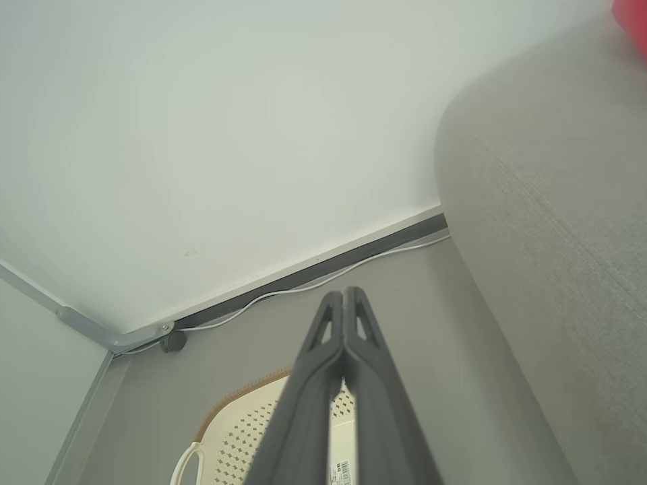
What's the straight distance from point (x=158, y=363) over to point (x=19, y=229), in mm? 446 mm
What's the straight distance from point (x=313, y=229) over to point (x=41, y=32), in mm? 551 mm
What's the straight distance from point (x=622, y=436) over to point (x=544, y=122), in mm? 247 mm
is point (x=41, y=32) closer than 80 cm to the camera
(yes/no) yes
